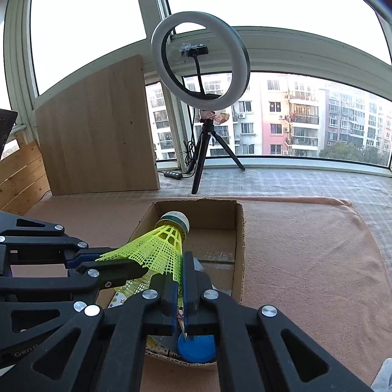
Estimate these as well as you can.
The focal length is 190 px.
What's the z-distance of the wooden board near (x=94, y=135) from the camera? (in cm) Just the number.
51.1
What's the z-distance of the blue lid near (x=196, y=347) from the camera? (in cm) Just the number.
15.4
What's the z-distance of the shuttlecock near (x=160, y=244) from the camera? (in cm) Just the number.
12.1
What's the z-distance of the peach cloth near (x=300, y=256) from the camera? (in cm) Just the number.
27.0
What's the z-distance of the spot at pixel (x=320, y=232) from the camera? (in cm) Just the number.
30.5
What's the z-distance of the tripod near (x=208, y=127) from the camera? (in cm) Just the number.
46.6
